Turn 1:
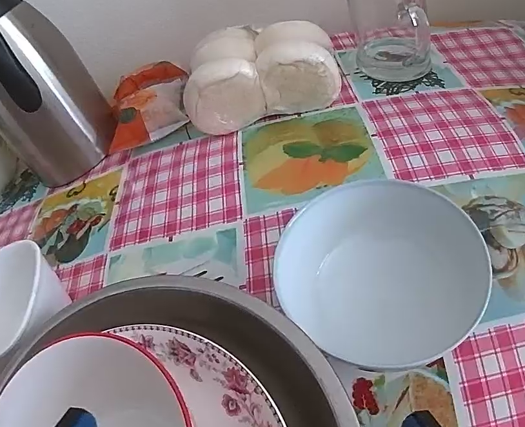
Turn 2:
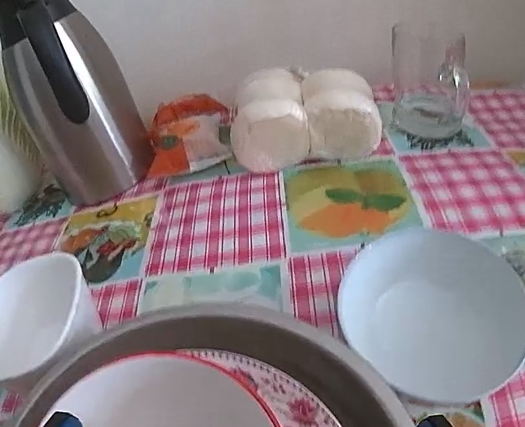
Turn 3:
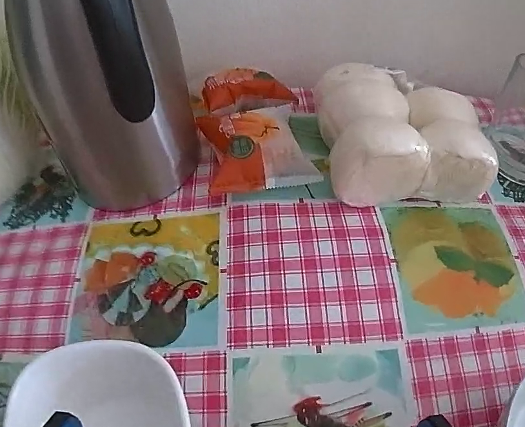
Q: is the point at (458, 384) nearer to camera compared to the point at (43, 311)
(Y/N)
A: Y
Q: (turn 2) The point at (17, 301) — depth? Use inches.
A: Around 11.2 in
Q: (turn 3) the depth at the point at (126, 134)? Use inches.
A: Around 11.2 in
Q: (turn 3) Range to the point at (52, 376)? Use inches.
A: Around 7.5 in
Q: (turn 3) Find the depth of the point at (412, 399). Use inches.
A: Around 8.9 in
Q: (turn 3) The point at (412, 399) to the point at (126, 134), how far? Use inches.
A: Around 10.9 in
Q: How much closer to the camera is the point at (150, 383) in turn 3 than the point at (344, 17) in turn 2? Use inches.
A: 12.0 in
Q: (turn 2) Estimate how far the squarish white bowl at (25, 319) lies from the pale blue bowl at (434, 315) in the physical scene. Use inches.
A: Around 12.7 in
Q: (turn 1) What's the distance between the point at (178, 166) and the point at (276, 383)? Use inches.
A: Around 10.2 in
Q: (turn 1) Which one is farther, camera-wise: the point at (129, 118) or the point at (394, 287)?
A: The point at (129, 118)
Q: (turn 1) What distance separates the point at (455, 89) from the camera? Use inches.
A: Around 14.4 in
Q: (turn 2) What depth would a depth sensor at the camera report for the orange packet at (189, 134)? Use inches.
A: Around 16.5 in
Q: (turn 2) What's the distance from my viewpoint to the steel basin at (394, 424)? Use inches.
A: Around 5.9 in
